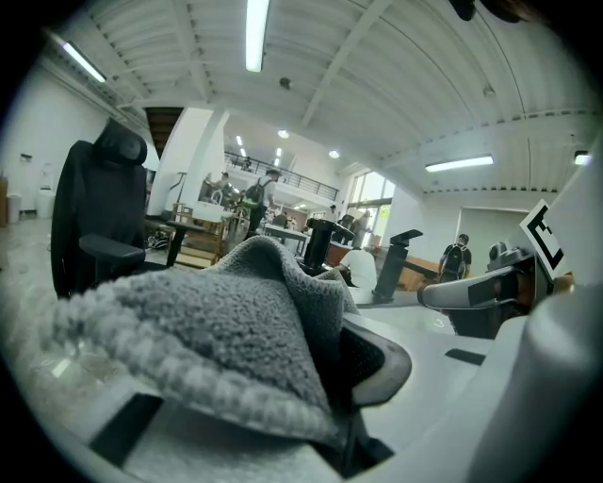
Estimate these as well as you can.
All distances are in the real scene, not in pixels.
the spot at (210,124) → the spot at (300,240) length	8 ft
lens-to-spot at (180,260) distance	5 ft
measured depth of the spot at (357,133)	7 ft
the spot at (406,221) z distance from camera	13 ft
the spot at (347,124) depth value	7 ft
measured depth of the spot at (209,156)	7 ft
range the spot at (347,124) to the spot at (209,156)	8 ft
